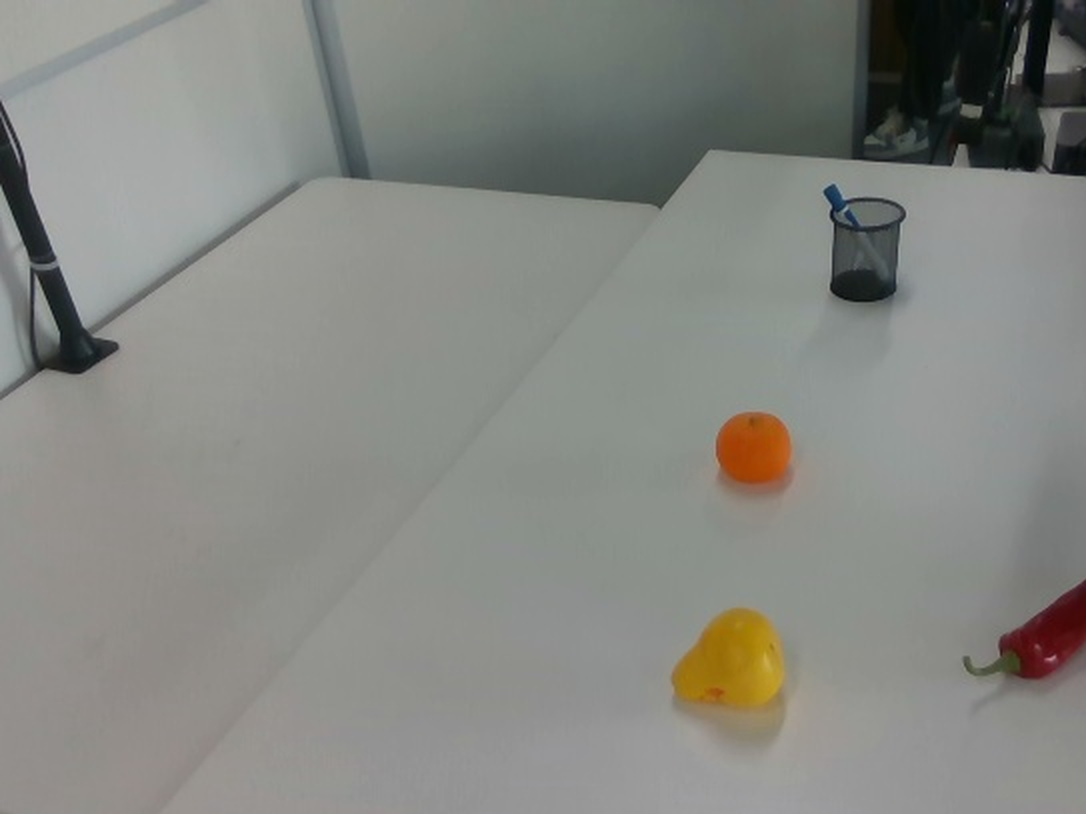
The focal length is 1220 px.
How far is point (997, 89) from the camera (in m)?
1.089
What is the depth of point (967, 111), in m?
1.011
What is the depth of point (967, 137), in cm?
102.3
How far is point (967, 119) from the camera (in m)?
1.014
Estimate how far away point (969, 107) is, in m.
1.008
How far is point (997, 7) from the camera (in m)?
0.976
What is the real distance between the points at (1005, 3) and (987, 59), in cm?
4.9
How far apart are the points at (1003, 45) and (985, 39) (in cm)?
4.7
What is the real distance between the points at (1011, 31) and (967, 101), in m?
0.068
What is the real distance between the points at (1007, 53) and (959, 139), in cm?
7.6
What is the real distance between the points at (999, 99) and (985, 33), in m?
0.141
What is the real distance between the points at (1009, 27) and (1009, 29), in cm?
0.2
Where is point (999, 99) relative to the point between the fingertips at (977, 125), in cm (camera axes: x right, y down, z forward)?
2.6, -3.0, 2.3
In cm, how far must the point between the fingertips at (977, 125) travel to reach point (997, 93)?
4.7
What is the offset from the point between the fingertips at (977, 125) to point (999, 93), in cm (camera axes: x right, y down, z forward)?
2.5, -3.4, 2.0
